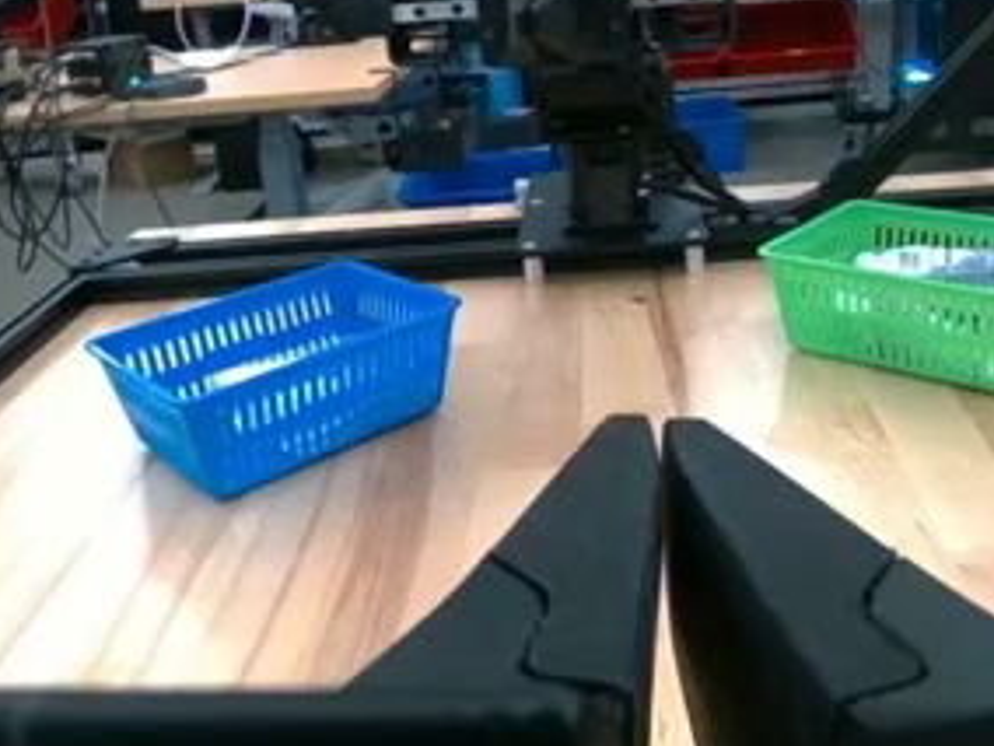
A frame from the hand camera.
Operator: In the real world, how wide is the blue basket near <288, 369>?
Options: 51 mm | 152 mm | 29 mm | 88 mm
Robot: 152 mm
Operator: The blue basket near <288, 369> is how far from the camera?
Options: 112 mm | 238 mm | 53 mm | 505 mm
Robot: 505 mm
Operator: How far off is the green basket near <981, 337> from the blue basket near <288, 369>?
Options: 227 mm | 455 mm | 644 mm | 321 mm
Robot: 321 mm
